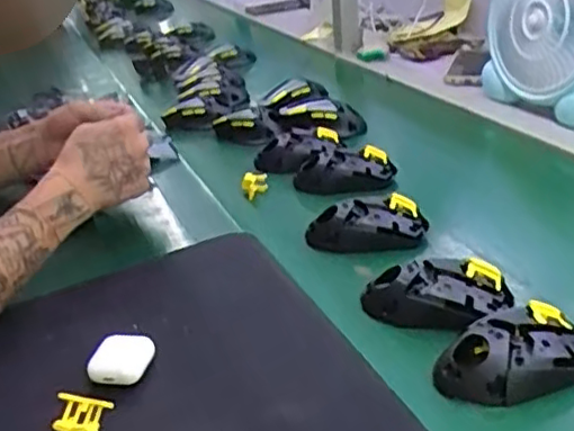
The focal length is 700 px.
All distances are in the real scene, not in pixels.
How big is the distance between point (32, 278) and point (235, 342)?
0.218 m

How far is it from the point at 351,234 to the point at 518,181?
0.574 m

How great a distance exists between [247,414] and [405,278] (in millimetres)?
179

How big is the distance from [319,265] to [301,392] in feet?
0.676

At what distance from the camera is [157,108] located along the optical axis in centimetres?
136.3

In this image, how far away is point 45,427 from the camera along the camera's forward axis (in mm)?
490

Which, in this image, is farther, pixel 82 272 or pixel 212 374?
pixel 82 272

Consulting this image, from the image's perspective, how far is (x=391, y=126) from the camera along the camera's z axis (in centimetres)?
143.8

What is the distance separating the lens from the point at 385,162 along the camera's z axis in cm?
84.8

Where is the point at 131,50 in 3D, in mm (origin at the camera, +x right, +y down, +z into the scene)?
(-365, -387, 1631)

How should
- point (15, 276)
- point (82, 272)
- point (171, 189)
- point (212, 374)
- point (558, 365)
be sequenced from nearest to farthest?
point (558, 365), point (212, 374), point (15, 276), point (82, 272), point (171, 189)

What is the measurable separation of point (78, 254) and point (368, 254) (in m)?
0.299

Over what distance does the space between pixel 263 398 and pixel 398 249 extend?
9.88 inches

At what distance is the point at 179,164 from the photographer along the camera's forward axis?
0.932 metres

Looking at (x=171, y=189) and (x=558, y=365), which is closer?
(x=558, y=365)

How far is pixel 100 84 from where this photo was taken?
1369mm

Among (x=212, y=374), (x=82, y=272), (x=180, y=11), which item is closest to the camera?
(x=212, y=374)

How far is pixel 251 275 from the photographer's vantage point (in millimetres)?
627

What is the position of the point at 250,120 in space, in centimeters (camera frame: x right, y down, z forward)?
(-5.4, -13.8, 102.3)

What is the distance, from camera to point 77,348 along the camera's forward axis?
0.570 metres

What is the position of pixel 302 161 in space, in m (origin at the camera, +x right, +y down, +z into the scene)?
(0.019, -0.068, 0.881)

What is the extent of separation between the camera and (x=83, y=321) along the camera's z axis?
60.8 centimetres

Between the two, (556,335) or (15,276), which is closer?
(556,335)
